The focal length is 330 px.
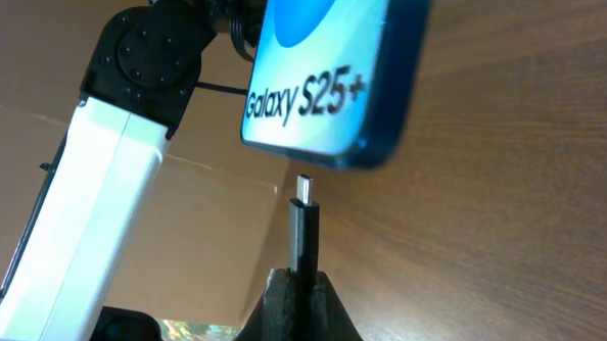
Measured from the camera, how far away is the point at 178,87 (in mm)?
214

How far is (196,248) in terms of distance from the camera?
0.862 m

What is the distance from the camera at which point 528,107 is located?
361 mm

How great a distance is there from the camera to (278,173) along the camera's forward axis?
0.919m

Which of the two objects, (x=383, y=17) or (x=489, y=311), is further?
(x=489, y=311)

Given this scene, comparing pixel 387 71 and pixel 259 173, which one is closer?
pixel 387 71

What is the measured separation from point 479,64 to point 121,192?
1.466 feet

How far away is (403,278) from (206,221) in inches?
22.19

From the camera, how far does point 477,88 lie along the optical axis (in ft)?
1.412

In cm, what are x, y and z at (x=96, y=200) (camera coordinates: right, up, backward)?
(-13.6, -2.0, -21.7)

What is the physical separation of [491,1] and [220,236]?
2.509 feet

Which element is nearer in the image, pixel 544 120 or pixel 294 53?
pixel 294 53

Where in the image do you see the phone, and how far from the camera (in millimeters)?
[330, 76], 64 millimeters

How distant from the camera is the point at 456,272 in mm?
382

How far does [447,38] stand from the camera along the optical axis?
50.9cm

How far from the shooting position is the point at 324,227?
0.667 metres

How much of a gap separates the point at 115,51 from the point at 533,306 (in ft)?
1.290

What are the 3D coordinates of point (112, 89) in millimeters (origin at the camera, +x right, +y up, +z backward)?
(-116, 49, -201)
